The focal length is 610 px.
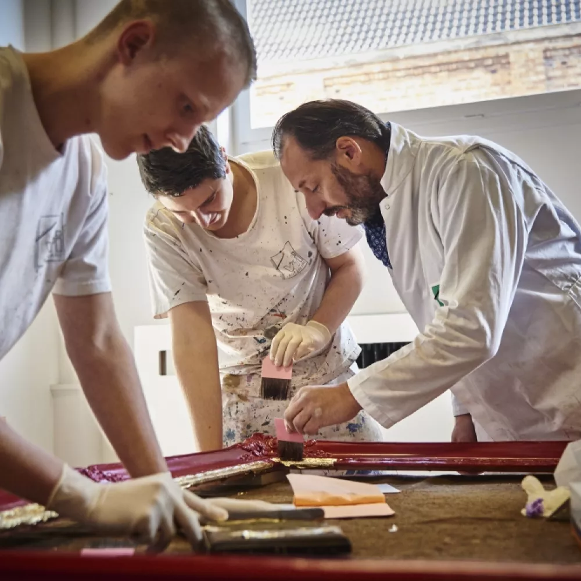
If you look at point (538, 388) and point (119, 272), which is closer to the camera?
point (538, 388)

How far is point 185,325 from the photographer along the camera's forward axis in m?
1.41

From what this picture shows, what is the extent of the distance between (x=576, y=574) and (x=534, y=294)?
32.0 inches

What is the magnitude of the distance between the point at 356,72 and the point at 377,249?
1.00 metres

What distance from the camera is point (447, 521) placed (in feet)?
2.48

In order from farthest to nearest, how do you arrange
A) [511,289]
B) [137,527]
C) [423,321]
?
[423,321]
[511,289]
[137,527]

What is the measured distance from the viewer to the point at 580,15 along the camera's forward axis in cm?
212

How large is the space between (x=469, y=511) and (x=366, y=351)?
1171 mm

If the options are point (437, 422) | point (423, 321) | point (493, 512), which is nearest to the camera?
point (493, 512)

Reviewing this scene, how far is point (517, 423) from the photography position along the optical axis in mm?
1244

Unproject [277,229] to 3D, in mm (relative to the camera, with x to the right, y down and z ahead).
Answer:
(-31, -143, 1424)

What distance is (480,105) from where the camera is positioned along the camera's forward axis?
6.72 feet

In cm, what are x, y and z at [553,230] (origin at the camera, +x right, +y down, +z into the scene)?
(51, -12, 119)

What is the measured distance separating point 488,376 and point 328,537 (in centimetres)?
70

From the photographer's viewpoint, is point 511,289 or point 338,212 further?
point 338,212

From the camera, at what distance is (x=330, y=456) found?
115cm

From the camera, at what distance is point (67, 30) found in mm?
2205

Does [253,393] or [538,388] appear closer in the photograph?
[538,388]

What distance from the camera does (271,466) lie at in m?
1.11

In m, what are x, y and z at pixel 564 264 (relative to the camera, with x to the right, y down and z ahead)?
(0.53, -0.05, 1.18)

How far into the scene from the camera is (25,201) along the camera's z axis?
0.74 meters

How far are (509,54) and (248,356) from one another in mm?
1505

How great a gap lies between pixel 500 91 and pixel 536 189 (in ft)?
3.67
